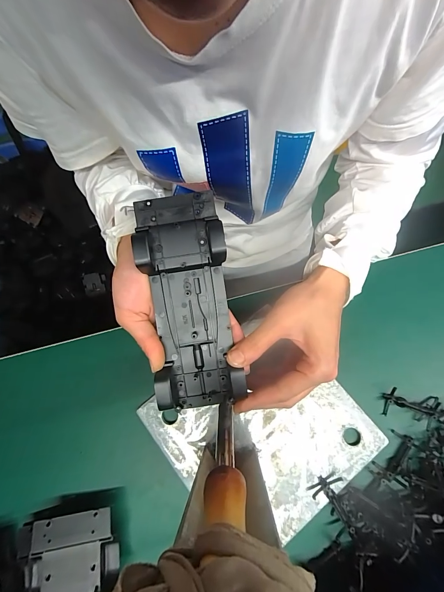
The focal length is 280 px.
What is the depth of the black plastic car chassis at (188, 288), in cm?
24.9
